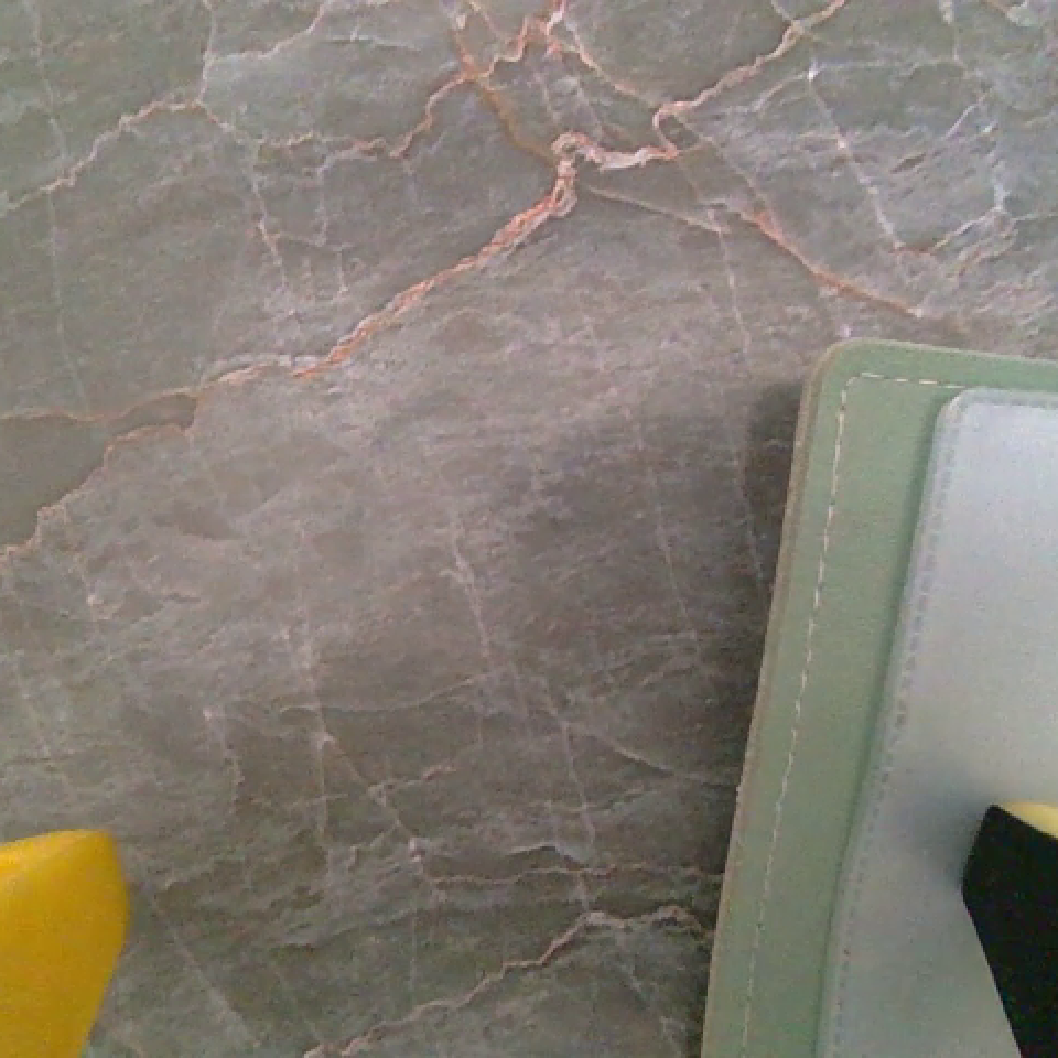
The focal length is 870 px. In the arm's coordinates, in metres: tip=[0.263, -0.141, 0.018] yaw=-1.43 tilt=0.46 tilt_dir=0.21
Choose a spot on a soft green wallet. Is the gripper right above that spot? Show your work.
Soft green wallet: pixel (880, 395)
Where the gripper would land: (548, 821)
Offset right in the picture ≈ 0.037 m
Offset up in the picture ≈ 0.049 m
Picture right, in the arm's axes = (cos(yaw), sin(yaw)) = (cos(-1.43), sin(-1.43)) = (0.140, -0.990)
Picture up, in the arm's axes = (-sin(yaw), cos(yaw)) = (0.990, 0.140)
Move = offset right × picture right + offset up × picture up = 0.037 × (0.140, -0.990) + 0.049 × (0.990, 0.140) = (0.054, -0.030) m
Target = tip + move = (0.263, -0.141) + (0.054, -0.030) = (0.317, -0.171) m
Distance to move = √(0.054² + (-0.030)²) = 0.062 m
Lined up (within 0.02 m)? 0.062 ≥ 0.02, so no
